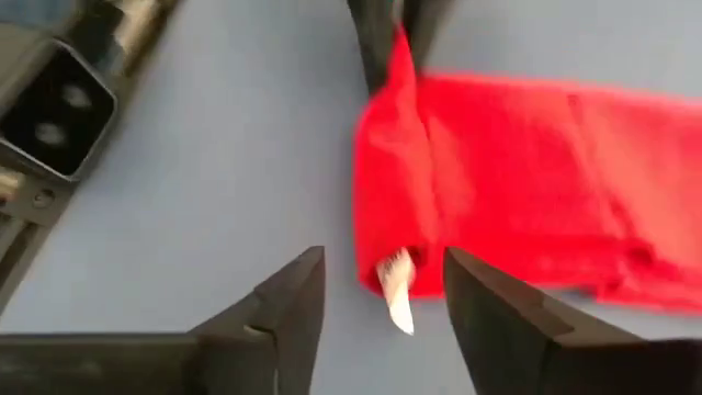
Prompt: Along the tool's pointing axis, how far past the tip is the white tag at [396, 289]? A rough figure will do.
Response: Around 2 cm.

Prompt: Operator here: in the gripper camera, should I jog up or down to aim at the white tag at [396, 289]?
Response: Down.

